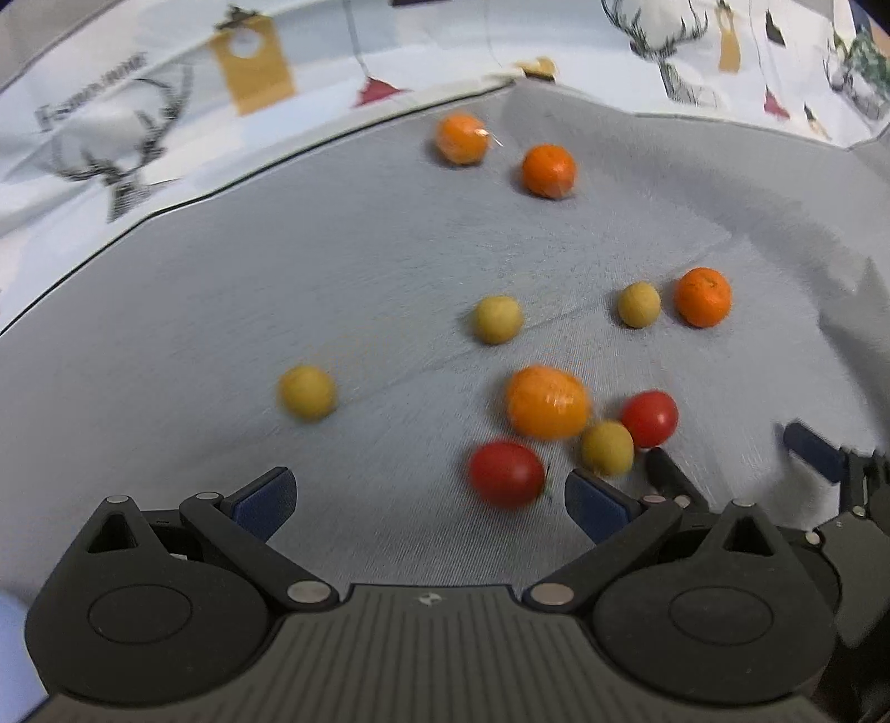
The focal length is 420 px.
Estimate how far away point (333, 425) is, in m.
0.197
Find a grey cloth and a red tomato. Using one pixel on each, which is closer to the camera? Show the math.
Grey cloth: at (350, 260), depth: about 24.0 cm
Red tomato: at (508, 475), depth: about 16.6 cm
Depths: 16.6 < 24.0
Closer to the camera: red tomato
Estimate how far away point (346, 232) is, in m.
0.249
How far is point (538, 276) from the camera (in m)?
0.233
